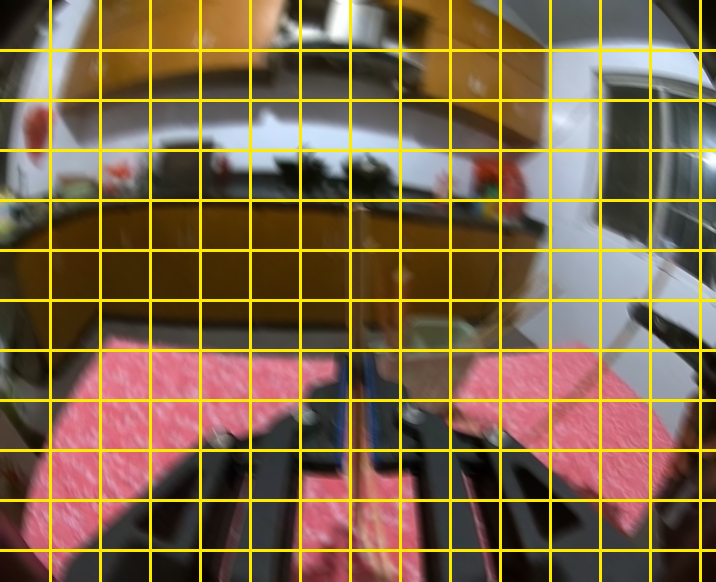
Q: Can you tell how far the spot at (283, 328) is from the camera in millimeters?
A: Approx. 1583 mm
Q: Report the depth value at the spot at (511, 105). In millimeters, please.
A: Approx. 1424 mm
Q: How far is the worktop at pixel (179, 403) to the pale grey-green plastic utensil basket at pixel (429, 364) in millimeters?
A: Approx. 344 mm
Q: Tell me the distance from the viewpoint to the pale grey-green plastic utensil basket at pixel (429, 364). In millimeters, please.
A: Approx. 300 mm
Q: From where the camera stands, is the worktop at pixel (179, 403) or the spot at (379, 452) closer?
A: The spot at (379, 452)
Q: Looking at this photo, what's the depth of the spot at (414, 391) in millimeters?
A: Approx. 325 mm
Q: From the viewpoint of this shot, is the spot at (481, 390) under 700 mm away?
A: Yes
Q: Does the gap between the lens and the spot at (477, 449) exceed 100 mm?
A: No
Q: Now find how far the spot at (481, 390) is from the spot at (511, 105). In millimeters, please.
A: Approx. 2004 mm
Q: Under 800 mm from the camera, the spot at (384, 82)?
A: No
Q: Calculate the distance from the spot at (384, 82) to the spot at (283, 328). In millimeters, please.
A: Approx. 1776 mm
